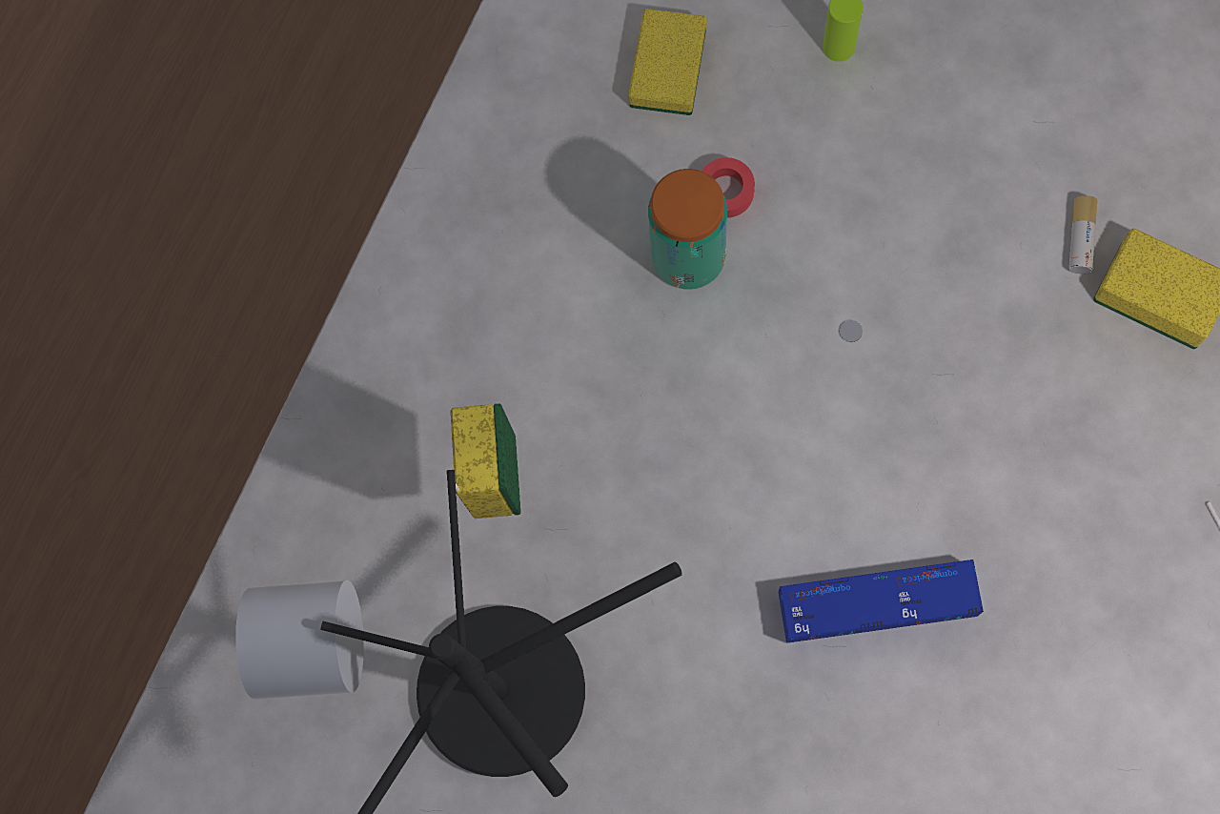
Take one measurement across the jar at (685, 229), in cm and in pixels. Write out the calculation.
Actual size ≈ 6.6 cm
Endpoints: (649, 229), (725, 229)
Apparent size = 725 − 649 = 76 px
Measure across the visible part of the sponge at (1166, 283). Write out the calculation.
Actual size ≈ 7.4 cm
Endpoints: (1146, 326), (1182, 251)
Apparent size = √((1182 − 1146)² + (326 − 251)²) = 83 px
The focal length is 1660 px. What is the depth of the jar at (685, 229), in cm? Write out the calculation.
Distance from the camera = focal length × actual size ÷ apparent size = 1660 × 6.6 ÷ 76 = 144.2 cm
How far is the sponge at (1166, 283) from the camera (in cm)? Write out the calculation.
Distance from the camera = focal length × actual size ÷ apparent size = 1660 × 7.4 ÷ 83 = 148.0 cm
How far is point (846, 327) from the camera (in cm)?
153.6
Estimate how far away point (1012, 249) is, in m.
1.55
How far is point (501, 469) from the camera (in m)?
1.29
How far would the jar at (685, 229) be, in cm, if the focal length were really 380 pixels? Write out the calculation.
Distance from the camera = focal length × actual size ÷ apparent size = 380 × 6.6 ÷ 76 = 33.0 cm
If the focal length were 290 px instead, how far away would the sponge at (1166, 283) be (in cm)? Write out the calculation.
Distance from the camera = focal length × actual size ÷ apparent size = 290 × 7.4 ÷ 83 = 25.9 cm
